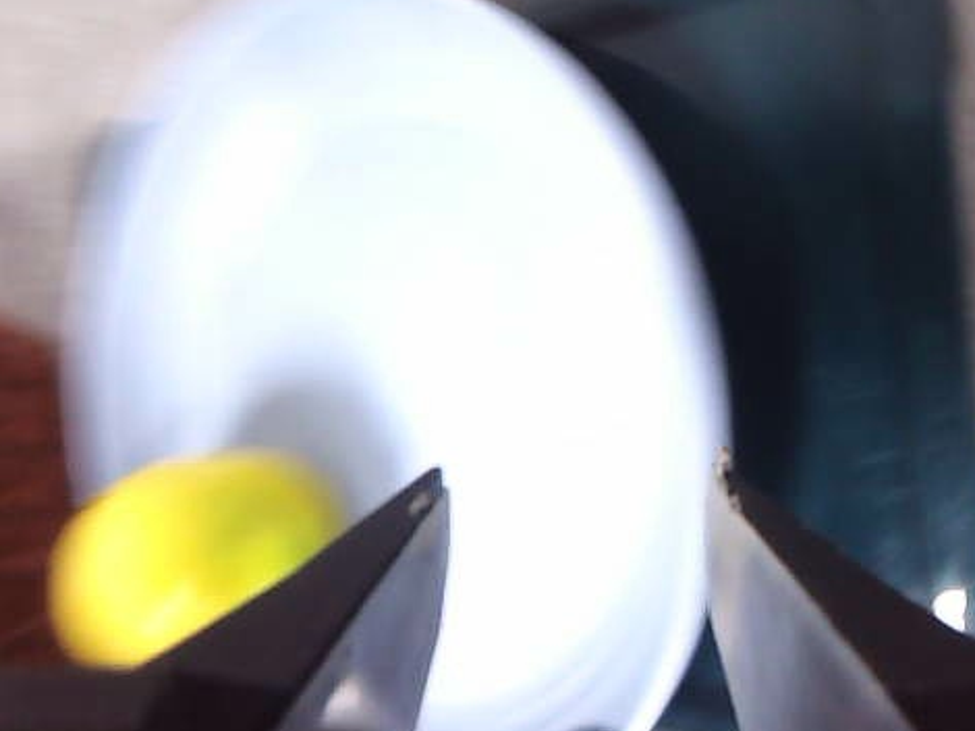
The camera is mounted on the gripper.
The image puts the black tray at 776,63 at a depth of 182 mm.
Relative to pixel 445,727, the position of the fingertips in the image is higher.
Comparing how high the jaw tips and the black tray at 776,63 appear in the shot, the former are lower.
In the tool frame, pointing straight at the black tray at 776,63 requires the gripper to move up.
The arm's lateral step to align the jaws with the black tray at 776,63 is 38 mm right.
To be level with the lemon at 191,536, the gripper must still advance 71 mm.
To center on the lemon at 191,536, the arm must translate left.
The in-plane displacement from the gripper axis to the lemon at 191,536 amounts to 86 mm left and 49 mm down.
